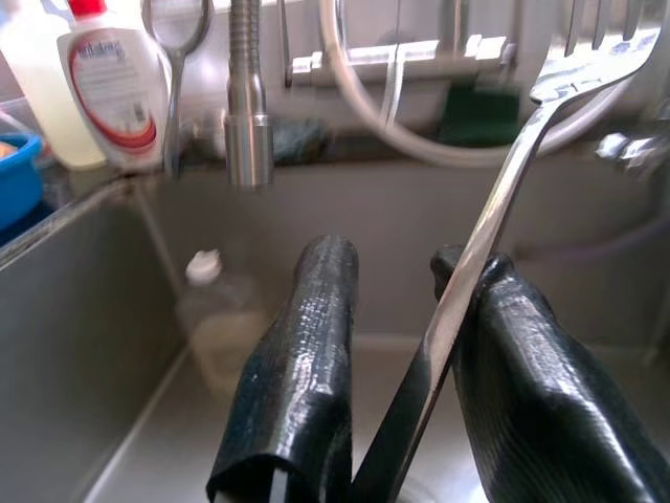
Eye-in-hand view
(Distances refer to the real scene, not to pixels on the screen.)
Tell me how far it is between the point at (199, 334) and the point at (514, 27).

Approximately 38.6 centimeters

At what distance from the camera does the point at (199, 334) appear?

Approximately 41.8 centimeters

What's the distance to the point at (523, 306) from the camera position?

Approximately 6.9 centimeters

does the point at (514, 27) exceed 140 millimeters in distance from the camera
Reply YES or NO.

YES

